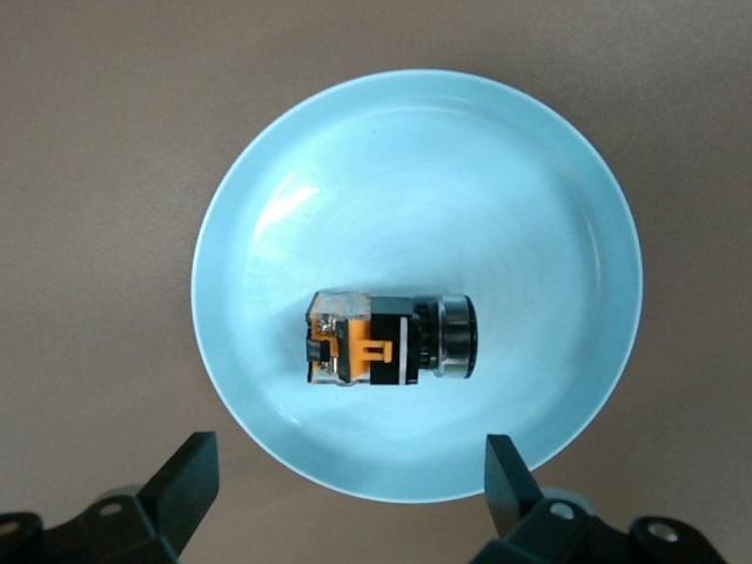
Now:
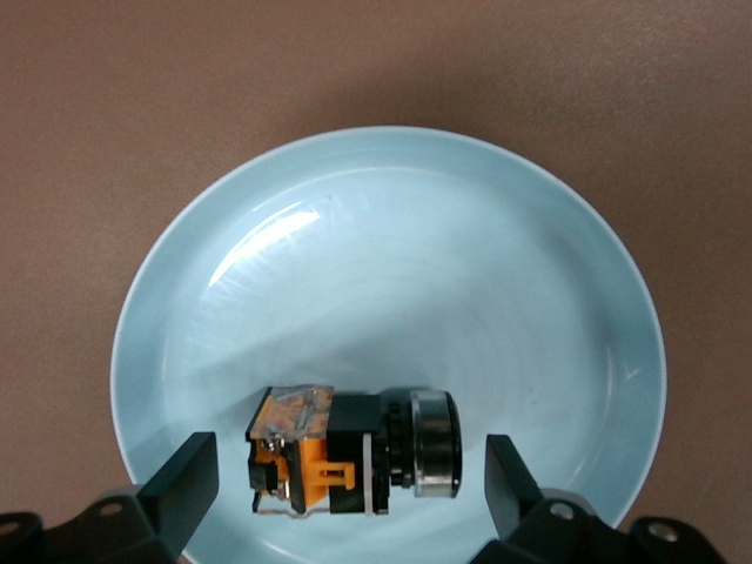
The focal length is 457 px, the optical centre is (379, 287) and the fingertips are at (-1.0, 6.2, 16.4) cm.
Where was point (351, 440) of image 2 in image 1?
[390, 322]
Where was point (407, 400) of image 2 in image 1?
[433, 300]
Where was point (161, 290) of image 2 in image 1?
[233, 207]
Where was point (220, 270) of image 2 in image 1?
[281, 191]
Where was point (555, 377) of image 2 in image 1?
[552, 291]
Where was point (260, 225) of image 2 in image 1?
[315, 153]
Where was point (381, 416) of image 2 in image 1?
[413, 308]
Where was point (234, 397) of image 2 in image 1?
[286, 300]
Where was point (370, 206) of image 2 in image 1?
[408, 140]
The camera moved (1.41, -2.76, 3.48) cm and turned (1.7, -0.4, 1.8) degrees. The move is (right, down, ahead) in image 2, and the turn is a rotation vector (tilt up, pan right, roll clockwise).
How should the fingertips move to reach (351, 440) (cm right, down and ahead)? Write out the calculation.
Match in image 1: (390, 322)
Lens distortion: small
Corrected for the turn = (390, 322) rotated by (-1.7, 0.4, -1.8) degrees = (395, 335)
Parallax in y = 335 - 440 = -105 px
Pixels from centre = 335 - 287 = 48 px
Depth = (focal length * move down - pixels from centre * move ahead) / parallax = (457 * (-2.76) - 48 * 3.48) / (-105) = (-1261.32 - 167.04) / (-105) = -1428.36 / (-105) = 13.6 cm
Right of the camera = (x - centre x) * depth / focal length = (351 - 379) * 13.6 / 457 = -0.8 cm
Down from the camera = (y - centre y) * depth / focal length = (440 - 287) * 13.6 / 457 = 4.6 cm
From the fingertips = (right, down, depth) - fingertips = (-0.8, 4.6, 13.6) - (-1.0, 6.2, 16.4) = (0.2, -1.6, -2.8) cm
Between the fingers? no
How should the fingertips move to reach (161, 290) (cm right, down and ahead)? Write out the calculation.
Match in image 1: (233, 207)
Lens distortion: small
Corrected for the turn = (233, 207) rotated by (-1.7, 0.4, -1.8) degrees = (235, 226)
Parallax in x = 235 - 161 = 74 px
Pixels from centre = 235 - 379 = -144 px
Depth = (focal length * move right - pixels from centre * move ahead) / parallax = (457 * 1.41 - (-144) * 3.48) / 74 = (644.37 - (-501.12)) / 74 = 1145.49 / 74 = 15.5 cm
Right of the camera = (x - centre x) * depth / focal length = (161 - 379) * 15.5 / 457 = -7.4 cm
Down from the camera = (y - centre y) * depth / focal length = (290 - 287) * 15.5 / 457 = 0.1 cm
From the fingertips = (right, down, depth) - fingertips = (-7.4, 0.1, 15.5) - (-1.0, 6.2, 16.4) = (-6.4, -6.1, -0.9) cm
Between the fingers? no
